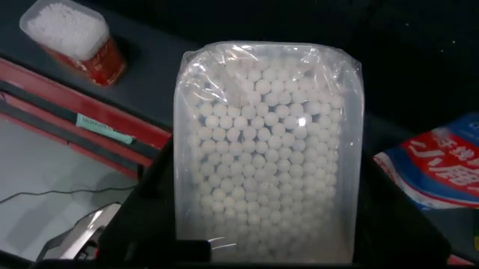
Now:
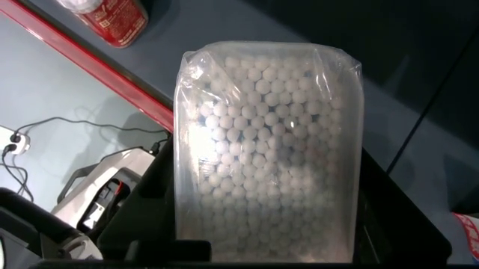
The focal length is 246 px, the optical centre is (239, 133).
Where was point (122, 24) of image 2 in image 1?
[109, 67]
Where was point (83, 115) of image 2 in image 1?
[51, 185]
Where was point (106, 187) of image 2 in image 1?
[83, 252]
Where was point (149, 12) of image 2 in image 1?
[127, 59]
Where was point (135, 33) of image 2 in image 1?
[119, 75]
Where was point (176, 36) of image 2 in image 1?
[149, 74]
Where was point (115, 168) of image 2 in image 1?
[91, 230]
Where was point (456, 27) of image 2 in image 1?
[339, 44]
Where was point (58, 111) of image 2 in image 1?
[21, 186]
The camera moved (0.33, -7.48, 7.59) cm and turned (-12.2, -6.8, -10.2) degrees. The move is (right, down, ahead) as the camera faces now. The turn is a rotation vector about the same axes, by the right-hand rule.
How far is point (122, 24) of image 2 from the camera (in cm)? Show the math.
Match in image 1: (109, 67)
Lens distortion: small
Without the rotation = (109, 67) rotated by (12.2, 6.8, 10.2) degrees = (153, -9)
Shift in y = -9 - 24 = -33 px
Pixels from centre = -9 - 133 = -142 px
Depth = (focal length × move down - pixels from centre × move ahead) / shift = (246 × (-7.48) - (-142) × 7.59) / (-33) = (-1840.08 - (-1077.78)) / (-33) = -762.3 / (-33) = 23.1 cm
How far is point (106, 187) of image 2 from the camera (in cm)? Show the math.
Match in image 1: (83, 252)
Lens distortion: small
Without the rotation = (83, 252) rotated by (12.2, 6.8, 10.2) degrees = (117, 165)
Shift in y = 165 - 187 = -22 px
Pixels from centre = 165 - 133 = 32 px
Depth = (focal length × move down - pixels from centre × move ahead) / shift = (246 × (-7.48) - 32 × 7.59) / (-22) = (-1840.08 - 242.88) / (-22) = -2082.96 / (-22) = 94.7 cm
